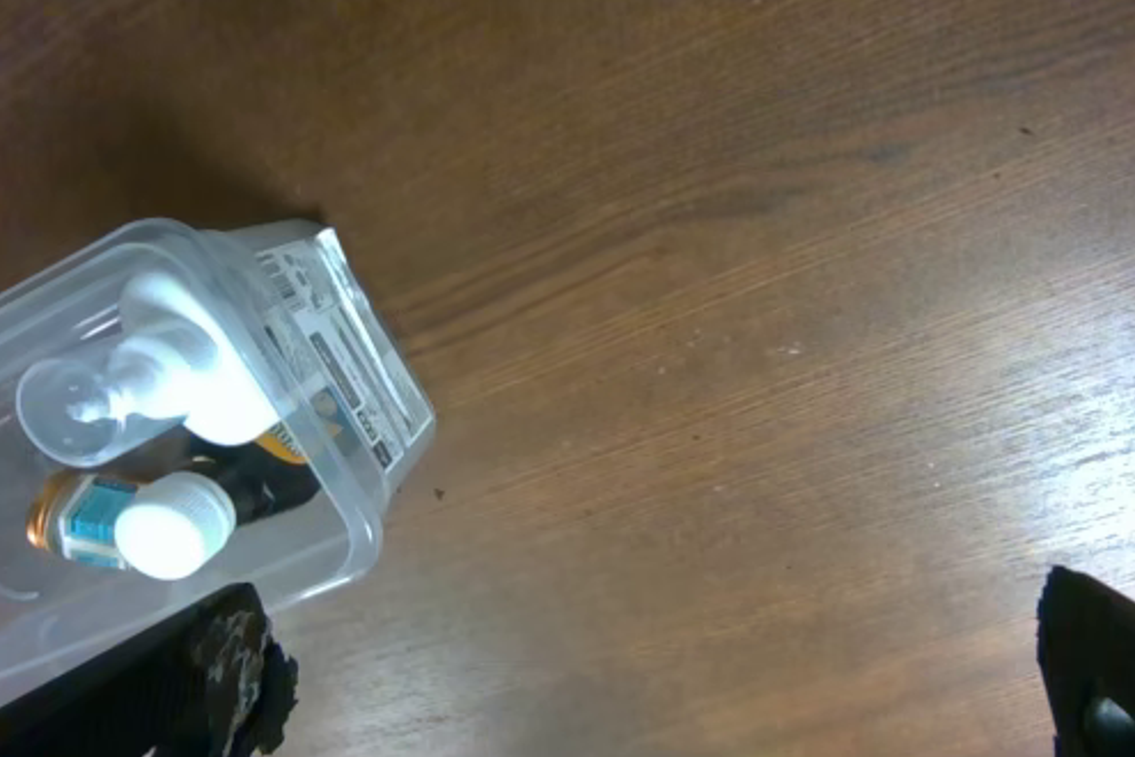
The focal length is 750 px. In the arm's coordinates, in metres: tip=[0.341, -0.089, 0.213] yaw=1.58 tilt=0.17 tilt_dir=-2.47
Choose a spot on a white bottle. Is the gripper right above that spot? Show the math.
White bottle: at (104, 397)
Going straight down, the gripper lands at: (682, 280)
Offset right in the image ≈ -0.146 m
Offset up in the image ≈ -0.007 m
Image right, in the arm's axes = (cos(yaw), sin(yaw)) = (cos(1.58), sin(1.58)) = (-0.009, 1.000)
Image up, in the arm's axes = (-sin(yaw), cos(yaw)) = (-1.000, -0.009)
Move = offset right × image right + offset up × image up = -0.146 × (-0.009, 1.000) + (-0.007) × (-1.000, -0.009) = (0.008, -0.146) m
Target = tip + move = (0.341, -0.089) + (0.008, -0.146) = (0.349, -0.235) m
Length of the move = √(0.008² + (-0.146)²) = 0.146 m
Lined up (within 0.02 m)? 0.146 ≥ 0.02, so no
